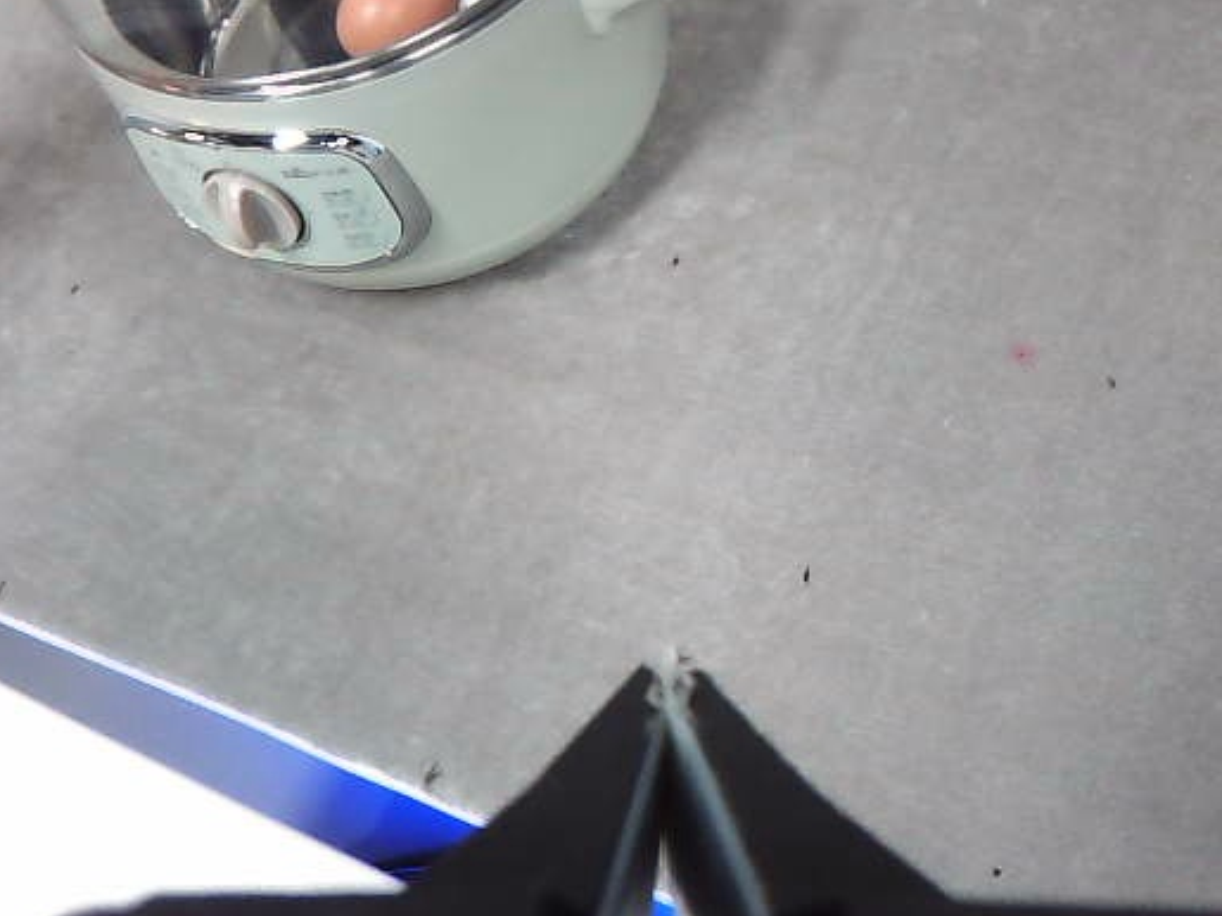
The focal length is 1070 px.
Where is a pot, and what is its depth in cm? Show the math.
Pixel: (378, 143)
Edge pixels: (110, 104), (656, 104)
Size in the image = 656 - 110 = 546 px
Actual size: about 22.1 cm
Distance = focal length * actual size / size in the image = 1070 * 22.1 / 546 = 43.3 cm
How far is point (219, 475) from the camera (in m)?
0.47
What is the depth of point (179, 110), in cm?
39.5
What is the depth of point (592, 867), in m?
0.08
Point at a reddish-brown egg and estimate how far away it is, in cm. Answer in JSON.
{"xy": [395, 8], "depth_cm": 46.6}
